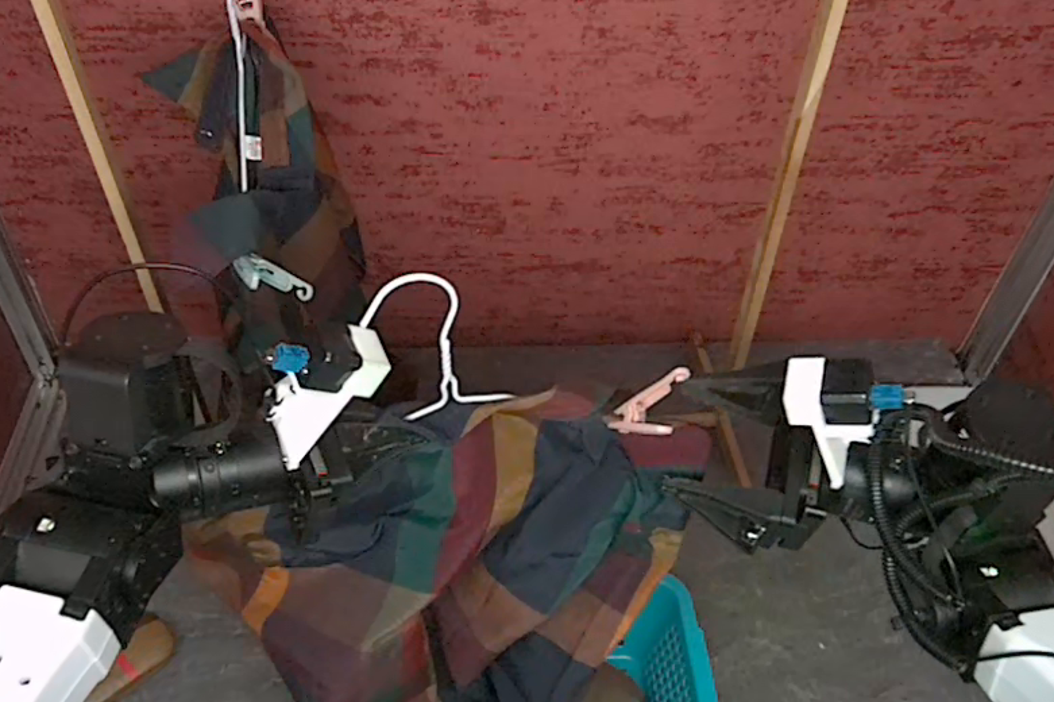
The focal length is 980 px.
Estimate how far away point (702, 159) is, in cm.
103.8
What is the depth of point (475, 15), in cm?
91.8
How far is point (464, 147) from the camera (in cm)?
103.0
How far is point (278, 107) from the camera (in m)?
0.790
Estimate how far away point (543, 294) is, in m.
1.193
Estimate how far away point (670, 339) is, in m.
1.240
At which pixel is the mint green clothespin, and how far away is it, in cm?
(253, 269), 69.8 cm
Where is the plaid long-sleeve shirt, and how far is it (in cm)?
(443, 610), 76.8 cm
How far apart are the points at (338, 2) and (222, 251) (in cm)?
34.6
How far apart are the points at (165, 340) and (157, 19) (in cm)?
54.0
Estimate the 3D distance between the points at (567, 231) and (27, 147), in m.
0.592
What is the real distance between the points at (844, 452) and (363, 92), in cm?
62.1
